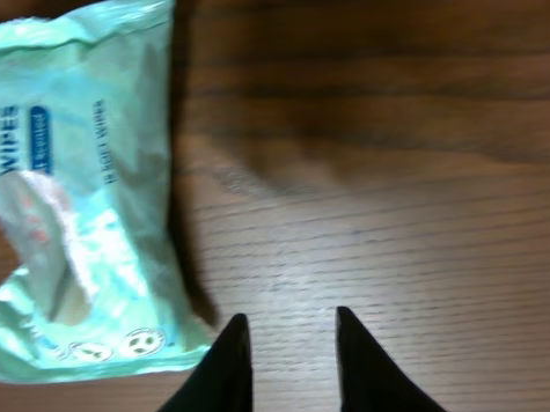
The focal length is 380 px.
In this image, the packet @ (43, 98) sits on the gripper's left.
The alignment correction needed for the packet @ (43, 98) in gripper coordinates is 3.0 inches left and 2.1 inches up.
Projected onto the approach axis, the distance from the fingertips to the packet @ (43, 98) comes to 1.9 inches.
